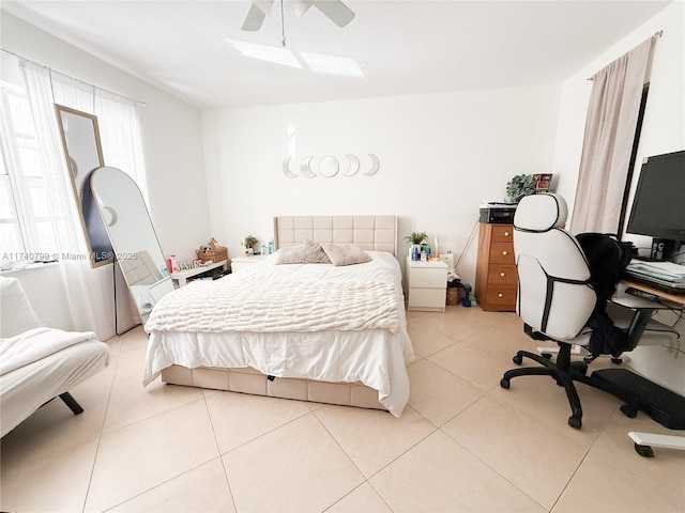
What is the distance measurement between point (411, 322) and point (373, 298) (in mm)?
1411

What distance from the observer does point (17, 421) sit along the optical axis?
1303mm

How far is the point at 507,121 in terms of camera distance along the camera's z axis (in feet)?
10.5

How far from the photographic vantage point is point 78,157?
237 centimetres

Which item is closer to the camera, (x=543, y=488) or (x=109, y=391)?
(x=543, y=488)

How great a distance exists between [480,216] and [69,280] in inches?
174

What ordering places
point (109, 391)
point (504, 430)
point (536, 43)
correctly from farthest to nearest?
point (536, 43) → point (109, 391) → point (504, 430)

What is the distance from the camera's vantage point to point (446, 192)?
348cm

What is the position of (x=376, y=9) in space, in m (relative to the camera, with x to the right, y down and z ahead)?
(0.24, -1.74, 1.85)

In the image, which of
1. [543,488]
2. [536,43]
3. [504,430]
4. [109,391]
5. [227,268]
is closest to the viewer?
[543,488]

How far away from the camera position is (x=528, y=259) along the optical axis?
66.6 inches

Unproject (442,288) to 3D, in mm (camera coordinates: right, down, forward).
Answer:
(1218, 384, 3197)

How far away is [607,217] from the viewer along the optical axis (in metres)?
2.20

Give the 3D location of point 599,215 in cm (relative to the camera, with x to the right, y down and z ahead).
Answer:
(227, -36, 232)

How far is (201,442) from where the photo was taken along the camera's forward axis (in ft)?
4.88

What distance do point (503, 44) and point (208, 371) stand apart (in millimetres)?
3568

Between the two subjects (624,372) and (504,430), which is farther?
(624,372)

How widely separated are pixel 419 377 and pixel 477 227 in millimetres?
2308

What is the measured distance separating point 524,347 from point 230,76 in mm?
4018

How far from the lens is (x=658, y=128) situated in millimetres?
1907

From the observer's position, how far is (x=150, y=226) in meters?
2.98

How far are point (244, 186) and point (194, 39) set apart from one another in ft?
6.30

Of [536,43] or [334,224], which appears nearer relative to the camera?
[536,43]
